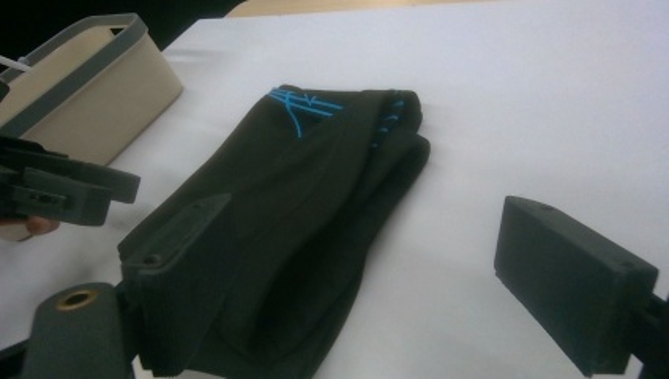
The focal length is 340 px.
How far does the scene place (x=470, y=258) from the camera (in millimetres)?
178

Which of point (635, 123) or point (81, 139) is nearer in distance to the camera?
point (635, 123)

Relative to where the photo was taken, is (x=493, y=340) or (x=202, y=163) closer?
(x=493, y=340)

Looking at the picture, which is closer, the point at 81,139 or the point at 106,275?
the point at 106,275

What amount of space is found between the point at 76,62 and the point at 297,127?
405 millimetres

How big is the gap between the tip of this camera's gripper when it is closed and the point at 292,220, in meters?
0.073

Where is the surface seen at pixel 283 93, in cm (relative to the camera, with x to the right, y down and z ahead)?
(-4.1, -8.0, 28.4)

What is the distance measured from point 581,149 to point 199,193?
25.4 centimetres

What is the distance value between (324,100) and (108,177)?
0.176m

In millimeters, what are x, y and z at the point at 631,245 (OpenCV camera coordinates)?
(137, 25, 156)

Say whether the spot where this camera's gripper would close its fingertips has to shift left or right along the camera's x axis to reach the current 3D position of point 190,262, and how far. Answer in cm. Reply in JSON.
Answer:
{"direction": "left", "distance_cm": 3.9}

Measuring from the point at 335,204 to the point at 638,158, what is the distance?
162mm

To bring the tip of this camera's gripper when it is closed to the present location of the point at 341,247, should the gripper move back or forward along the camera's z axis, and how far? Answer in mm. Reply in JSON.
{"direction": "forward", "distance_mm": 74}

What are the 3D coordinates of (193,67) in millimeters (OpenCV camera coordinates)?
(-188, -166, 459)

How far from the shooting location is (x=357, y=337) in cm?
17.3

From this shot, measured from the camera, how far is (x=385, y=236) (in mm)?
203

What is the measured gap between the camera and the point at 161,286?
0.210 ft

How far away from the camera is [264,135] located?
279 mm

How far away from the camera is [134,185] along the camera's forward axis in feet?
0.896

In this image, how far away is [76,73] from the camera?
324 millimetres

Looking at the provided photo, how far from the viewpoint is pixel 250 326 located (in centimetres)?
14.0

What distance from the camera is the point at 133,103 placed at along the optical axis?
1.232 feet

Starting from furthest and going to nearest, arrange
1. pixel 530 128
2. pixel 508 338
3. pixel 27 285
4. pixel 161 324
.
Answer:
pixel 27 285 > pixel 530 128 > pixel 508 338 > pixel 161 324

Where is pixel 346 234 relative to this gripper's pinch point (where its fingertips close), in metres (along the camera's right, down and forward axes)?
(-0.002, 0.016, 0.077)

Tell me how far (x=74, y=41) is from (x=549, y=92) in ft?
1.856

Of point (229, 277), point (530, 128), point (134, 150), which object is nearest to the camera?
point (229, 277)

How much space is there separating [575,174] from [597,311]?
0.498ft
